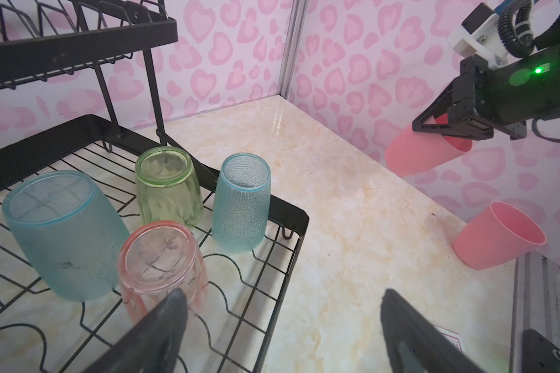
Along the gripper's forward direction, how far do the fingertips have left to the yellow-green cup? Use centimetres.

15.7 centimetres

does the gripper need to shift left to line up with the yellow-green cup
Answer yes or no.

Yes

